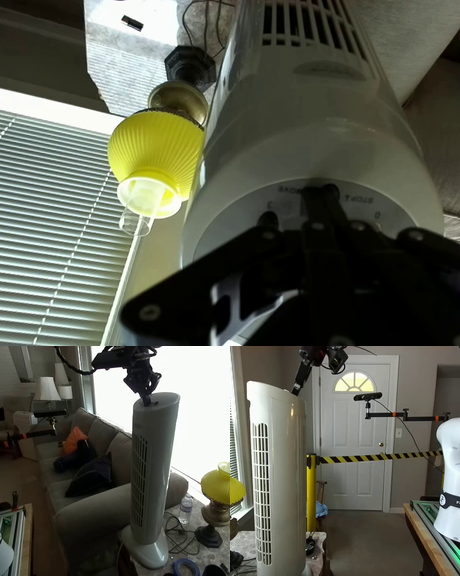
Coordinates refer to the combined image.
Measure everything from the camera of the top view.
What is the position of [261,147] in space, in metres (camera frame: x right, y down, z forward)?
(0.014, -0.011, 0.151)

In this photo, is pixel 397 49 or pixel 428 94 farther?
pixel 428 94

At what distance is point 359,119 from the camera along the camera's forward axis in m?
0.150

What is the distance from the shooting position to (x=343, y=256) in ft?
0.327

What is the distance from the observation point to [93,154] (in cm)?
107.7

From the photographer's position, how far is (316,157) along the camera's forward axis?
15.3 centimetres

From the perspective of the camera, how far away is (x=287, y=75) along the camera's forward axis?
181 mm

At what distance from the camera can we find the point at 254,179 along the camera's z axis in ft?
0.520

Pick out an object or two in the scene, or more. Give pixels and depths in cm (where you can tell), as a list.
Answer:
- dark knob [268,220]
- top panel [234,226]: 17.2 cm

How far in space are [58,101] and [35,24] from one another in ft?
1.726

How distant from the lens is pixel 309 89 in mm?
166

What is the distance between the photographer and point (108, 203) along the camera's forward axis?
98.2cm

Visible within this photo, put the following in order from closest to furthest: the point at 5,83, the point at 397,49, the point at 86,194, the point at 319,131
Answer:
the point at 319,131
the point at 397,49
the point at 86,194
the point at 5,83

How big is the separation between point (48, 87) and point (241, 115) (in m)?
1.222

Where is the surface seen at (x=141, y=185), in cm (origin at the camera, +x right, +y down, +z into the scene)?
(-15.0, 2.2, 60.6)

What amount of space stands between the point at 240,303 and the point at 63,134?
3.678 feet

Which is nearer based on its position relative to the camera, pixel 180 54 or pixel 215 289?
pixel 215 289

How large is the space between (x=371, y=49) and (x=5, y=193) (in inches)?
38.28
